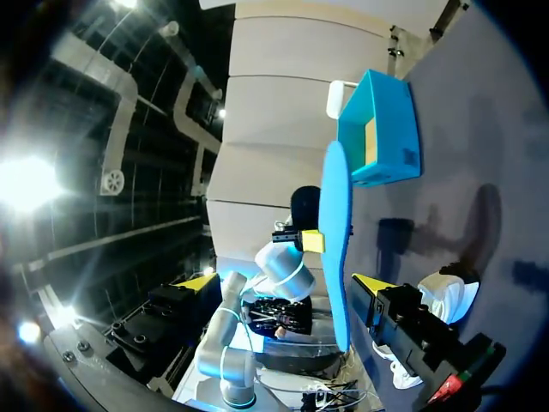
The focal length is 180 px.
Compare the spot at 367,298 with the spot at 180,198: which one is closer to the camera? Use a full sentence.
Comparing the spot at 367,298 with the spot at 180,198, the nearer to the camera is the spot at 367,298.
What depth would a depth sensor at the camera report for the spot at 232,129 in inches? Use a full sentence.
The distance from the camera to the spot at 232,129 is 71.1 in.
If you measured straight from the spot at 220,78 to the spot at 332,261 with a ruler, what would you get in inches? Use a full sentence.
A string stretched from the spot at 220,78 to the spot at 332,261 would measure 233.9 in.
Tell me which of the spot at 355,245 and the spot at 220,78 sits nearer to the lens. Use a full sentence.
Of the spot at 220,78 and the spot at 355,245, the one nearer the lens is the spot at 355,245.
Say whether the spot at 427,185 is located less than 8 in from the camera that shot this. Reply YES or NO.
NO
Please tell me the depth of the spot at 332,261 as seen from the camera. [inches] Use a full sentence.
The spot at 332,261 sits 7.1 in from the camera.
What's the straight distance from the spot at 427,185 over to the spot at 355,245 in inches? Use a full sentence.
The Euclidean distance from the spot at 427,185 to the spot at 355,245 measures 19.2 in.
